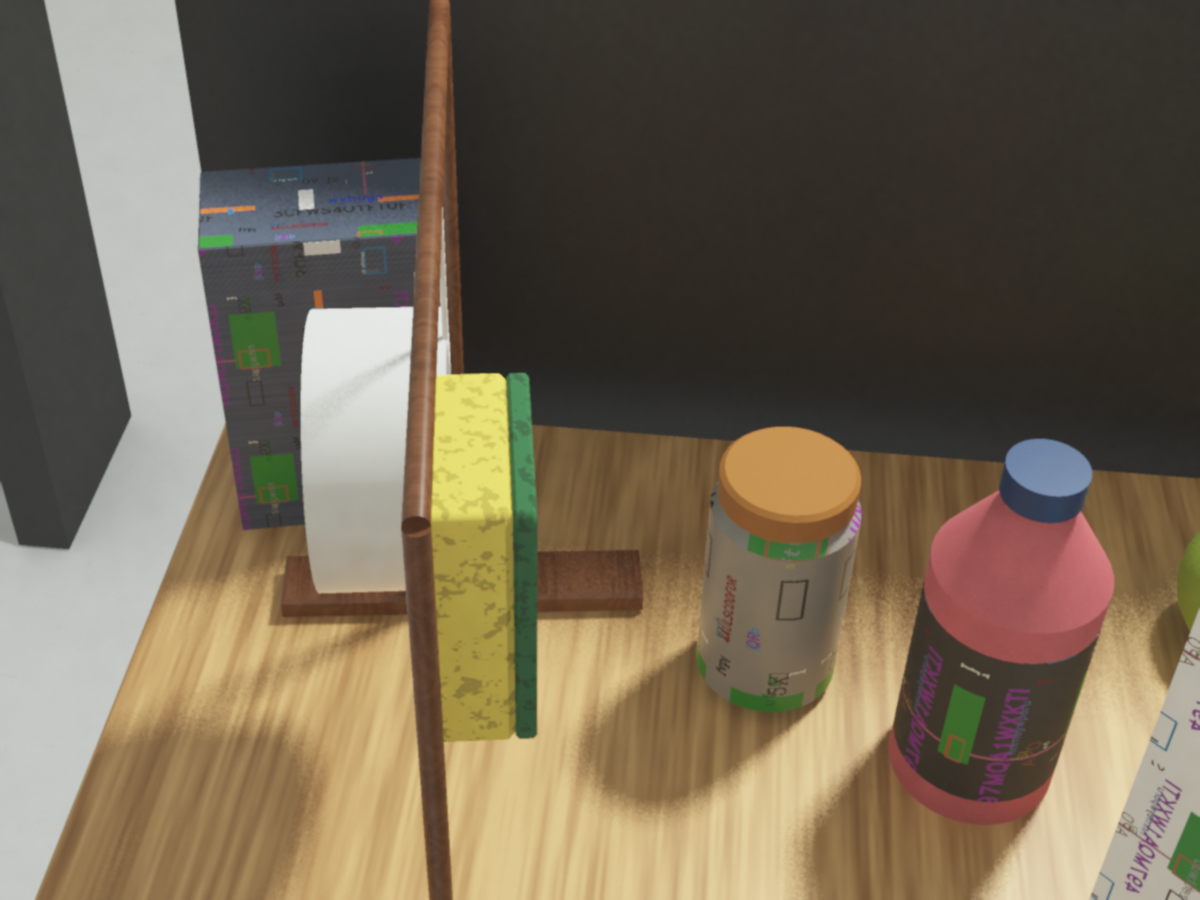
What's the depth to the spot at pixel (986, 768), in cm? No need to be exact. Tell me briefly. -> Around 65 centimeters.
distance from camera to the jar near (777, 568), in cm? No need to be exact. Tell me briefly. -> It's about 65 centimeters away.
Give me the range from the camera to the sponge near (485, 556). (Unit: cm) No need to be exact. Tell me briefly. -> 42 centimeters.
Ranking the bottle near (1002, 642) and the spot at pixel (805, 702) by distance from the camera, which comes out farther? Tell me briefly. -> That's the spot at pixel (805, 702).
